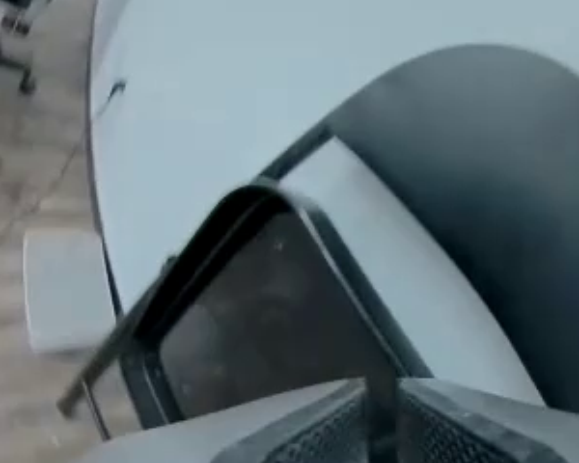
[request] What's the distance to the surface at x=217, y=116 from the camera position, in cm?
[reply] About 46.4 centimeters
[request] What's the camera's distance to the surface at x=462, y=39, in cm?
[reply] About 22.4 centimeters
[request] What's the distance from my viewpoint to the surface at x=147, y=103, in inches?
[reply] About 25.7 inches
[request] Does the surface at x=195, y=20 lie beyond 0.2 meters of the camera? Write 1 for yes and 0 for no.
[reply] 1
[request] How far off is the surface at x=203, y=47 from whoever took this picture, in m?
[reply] About 0.511 meters
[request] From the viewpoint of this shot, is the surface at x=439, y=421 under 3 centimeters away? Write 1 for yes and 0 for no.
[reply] 0
